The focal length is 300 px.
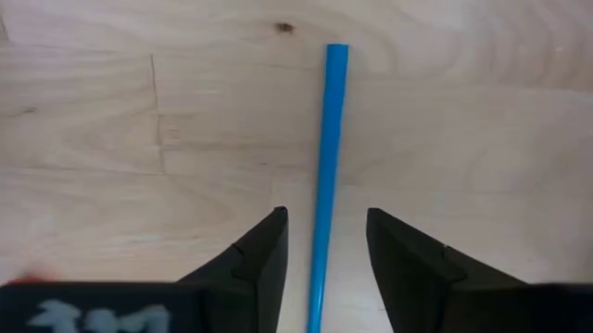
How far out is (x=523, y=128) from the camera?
0.12m

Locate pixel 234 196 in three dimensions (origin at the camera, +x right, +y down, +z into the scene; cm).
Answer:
(-2.6, 1.2, 12.6)

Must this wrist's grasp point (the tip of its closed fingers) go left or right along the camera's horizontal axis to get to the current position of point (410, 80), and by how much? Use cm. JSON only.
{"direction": "right", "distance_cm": 3.1}

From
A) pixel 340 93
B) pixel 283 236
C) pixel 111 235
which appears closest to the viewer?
pixel 283 236

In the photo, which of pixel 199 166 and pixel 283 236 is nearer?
pixel 283 236

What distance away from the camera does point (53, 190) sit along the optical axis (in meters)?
0.12

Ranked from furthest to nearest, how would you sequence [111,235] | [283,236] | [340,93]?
[111,235] → [340,93] → [283,236]

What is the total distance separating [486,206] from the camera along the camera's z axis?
0.436 ft

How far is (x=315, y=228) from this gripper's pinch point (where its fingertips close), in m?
0.03

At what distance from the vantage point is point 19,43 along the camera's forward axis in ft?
0.33

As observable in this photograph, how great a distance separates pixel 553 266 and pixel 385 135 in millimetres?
118

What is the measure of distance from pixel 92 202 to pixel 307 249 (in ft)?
0.31

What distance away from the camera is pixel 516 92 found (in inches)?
4.41

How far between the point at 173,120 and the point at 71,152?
0.141 feet

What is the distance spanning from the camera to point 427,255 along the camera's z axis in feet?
0.23

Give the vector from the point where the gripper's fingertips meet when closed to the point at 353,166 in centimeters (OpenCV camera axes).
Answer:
(1.2, -1.9, 1.3)

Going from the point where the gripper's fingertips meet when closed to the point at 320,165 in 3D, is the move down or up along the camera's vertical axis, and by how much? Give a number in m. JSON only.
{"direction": "up", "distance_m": 0.020}

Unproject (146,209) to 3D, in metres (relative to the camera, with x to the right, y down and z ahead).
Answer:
(-0.064, 0.018, 0.127)

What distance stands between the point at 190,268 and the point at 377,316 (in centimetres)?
10.0

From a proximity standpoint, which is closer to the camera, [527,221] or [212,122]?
[212,122]

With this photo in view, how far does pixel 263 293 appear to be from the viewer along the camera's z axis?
0.07 meters

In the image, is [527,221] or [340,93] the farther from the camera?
[527,221]

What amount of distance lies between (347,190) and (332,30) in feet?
0.20

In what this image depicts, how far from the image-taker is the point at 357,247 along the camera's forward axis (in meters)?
0.14

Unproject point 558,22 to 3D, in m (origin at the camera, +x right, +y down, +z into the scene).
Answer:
(0.090, -0.050, 0.102)

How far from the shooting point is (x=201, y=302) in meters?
0.04
